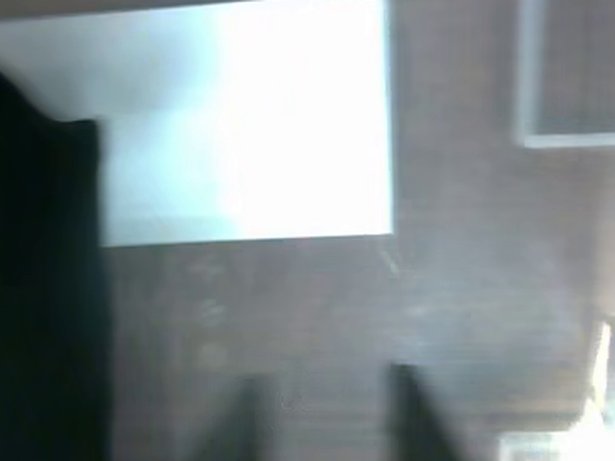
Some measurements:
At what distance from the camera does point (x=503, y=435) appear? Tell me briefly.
About 0.194 m from the camera.

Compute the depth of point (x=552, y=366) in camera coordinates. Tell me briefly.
The depth is 0.186 m.

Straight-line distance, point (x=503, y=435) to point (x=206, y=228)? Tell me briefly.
Around 0.126 m, point to point.

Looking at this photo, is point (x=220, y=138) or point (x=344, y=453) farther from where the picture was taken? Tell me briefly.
point (x=344, y=453)

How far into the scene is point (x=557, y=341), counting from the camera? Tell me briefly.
Approximately 0.183 m.

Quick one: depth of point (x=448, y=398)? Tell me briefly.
Maybe 0.190 m.

